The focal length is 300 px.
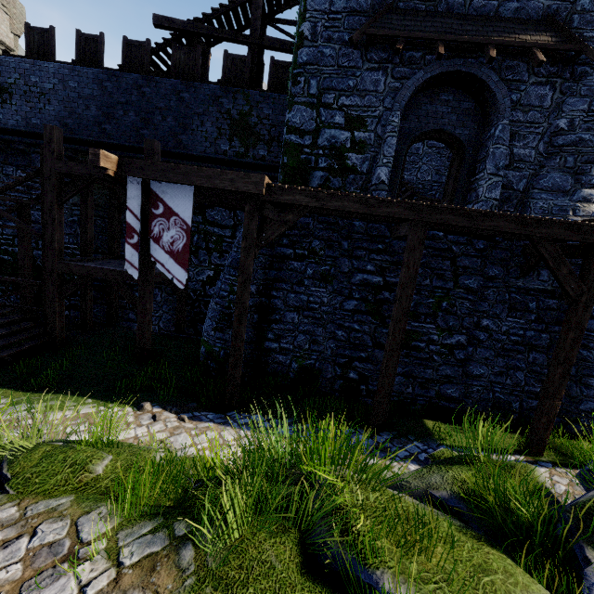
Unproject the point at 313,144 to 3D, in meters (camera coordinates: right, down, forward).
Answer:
(0.52, -4.87, 9.48)

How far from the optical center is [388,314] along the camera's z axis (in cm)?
931

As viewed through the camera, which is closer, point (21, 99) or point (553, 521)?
point (553, 521)

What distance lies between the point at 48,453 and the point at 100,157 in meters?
6.10

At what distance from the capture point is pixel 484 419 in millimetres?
9070

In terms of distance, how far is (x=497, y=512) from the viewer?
3182 millimetres

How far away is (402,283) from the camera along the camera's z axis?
23.4 feet

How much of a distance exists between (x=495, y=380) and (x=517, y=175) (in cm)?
623

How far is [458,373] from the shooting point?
30.3 feet

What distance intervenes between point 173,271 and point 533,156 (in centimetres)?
1096

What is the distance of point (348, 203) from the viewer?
273 inches

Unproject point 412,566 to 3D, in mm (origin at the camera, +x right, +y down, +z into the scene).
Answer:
(808, 1885, 2076)

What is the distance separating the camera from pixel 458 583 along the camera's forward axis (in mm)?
2066

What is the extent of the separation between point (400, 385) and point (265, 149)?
9.89m

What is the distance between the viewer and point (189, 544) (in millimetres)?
2361

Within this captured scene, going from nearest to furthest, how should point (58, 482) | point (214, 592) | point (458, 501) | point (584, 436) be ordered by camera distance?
point (214, 592) → point (58, 482) → point (458, 501) → point (584, 436)

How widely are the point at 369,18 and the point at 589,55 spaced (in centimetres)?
580

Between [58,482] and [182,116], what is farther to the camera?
[182,116]

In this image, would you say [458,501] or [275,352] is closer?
[458,501]

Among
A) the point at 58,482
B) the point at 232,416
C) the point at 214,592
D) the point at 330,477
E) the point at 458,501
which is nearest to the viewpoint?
the point at 214,592

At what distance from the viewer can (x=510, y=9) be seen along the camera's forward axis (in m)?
8.27

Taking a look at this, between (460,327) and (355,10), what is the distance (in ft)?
32.7

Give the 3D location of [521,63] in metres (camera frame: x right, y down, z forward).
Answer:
(6.39, -6.65, 8.46)
